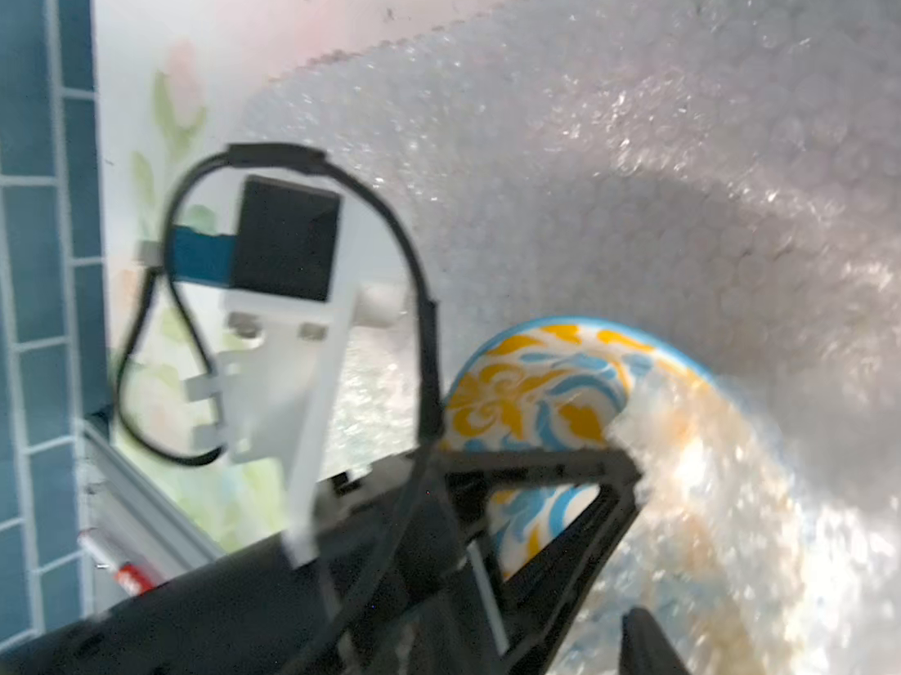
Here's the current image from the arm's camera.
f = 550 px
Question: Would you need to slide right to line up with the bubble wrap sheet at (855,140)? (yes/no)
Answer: yes

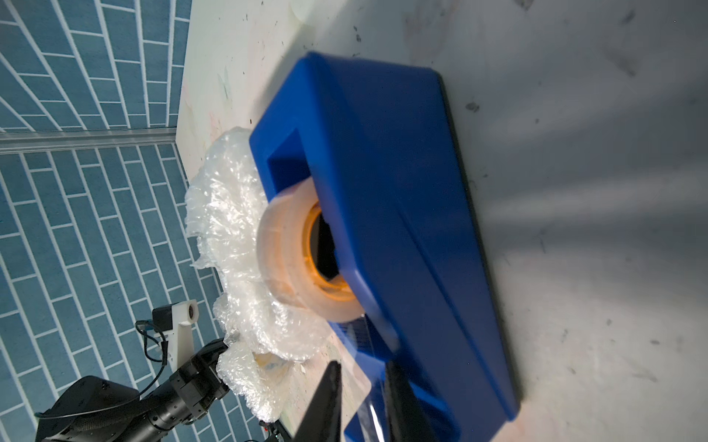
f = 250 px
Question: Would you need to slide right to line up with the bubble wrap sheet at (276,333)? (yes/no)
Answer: no

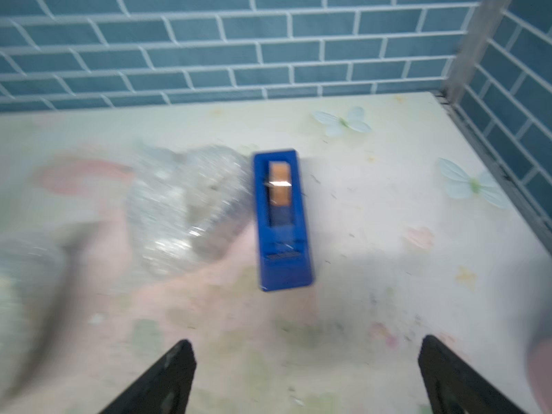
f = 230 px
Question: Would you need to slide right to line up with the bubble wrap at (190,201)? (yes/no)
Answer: no

